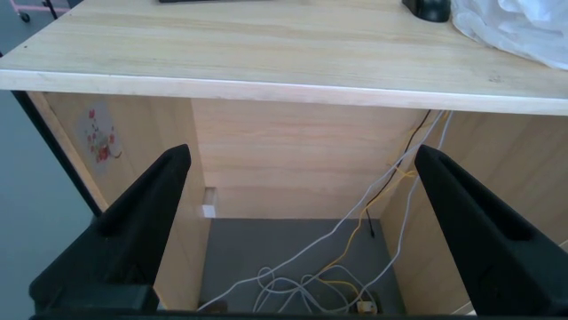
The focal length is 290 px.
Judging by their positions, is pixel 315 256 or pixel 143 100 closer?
pixel 143 100

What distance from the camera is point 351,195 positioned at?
44.51 inches

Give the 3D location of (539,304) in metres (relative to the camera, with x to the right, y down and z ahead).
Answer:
(0.061, 0.032, 0.070)

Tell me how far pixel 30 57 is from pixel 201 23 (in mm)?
153

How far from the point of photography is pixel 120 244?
0.259 ft

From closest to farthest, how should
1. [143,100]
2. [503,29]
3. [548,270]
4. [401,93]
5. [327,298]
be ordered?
[548,270]
[401,93]
[503,29]
[143,100]
[327,298]

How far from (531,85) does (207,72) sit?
312mm

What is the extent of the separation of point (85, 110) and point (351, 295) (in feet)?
3.322

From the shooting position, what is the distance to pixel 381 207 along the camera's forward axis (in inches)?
46.59

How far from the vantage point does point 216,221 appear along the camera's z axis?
1170 mm

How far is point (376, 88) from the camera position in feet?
0.835

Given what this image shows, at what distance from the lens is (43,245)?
3.583 feet

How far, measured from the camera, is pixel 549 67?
1.045ft

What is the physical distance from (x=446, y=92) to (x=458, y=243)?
0.206m

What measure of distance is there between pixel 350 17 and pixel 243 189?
0.805 m

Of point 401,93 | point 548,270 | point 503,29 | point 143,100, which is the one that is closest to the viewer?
point 548,270

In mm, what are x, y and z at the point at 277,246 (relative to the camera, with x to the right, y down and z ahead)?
(-21, 298, 1140)

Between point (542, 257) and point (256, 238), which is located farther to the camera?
point (256, 238)

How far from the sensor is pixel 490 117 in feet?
2.244

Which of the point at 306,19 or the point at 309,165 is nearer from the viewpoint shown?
the point at 306,19

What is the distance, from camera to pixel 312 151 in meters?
0.957

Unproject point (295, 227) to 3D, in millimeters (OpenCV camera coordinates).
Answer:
(53, 233, 1193)

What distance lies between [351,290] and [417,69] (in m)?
0.959
